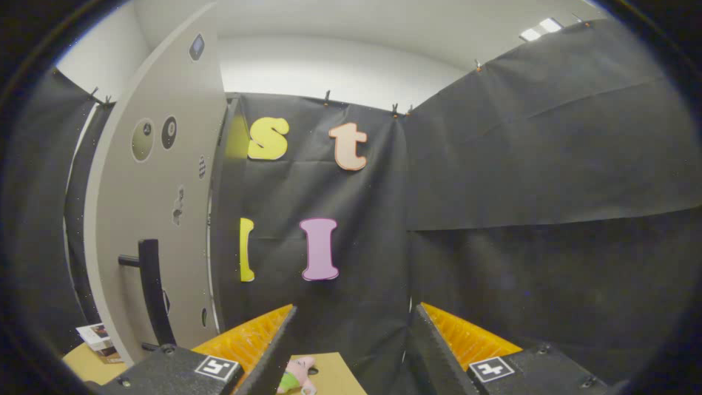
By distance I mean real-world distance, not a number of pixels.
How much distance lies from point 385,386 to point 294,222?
3.568 ft

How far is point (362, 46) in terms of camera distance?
1.448 metres

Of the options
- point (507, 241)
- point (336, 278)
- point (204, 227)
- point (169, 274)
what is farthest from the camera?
point (336, 278)

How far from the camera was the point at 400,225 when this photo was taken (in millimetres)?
1071

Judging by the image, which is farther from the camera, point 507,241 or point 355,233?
point 355,233

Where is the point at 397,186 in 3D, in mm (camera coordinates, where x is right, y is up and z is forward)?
(215, 59, 1109)

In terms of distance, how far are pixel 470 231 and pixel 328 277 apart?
0.581 metres

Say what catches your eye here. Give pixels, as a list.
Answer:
- small printed box (98, 339)

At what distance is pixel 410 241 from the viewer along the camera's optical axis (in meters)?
1.053

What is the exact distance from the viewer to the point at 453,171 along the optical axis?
0.817 meters

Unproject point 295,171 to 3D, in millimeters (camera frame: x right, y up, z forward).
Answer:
(-234, 127, 1006)

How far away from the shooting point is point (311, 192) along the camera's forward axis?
1.001m

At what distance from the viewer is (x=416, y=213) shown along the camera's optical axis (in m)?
1.014

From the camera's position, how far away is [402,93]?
1380 mm

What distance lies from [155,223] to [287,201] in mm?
730

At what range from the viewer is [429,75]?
1.522 meters

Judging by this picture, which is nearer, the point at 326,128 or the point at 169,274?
the point at 169,274

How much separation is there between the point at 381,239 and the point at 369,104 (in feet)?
2.700
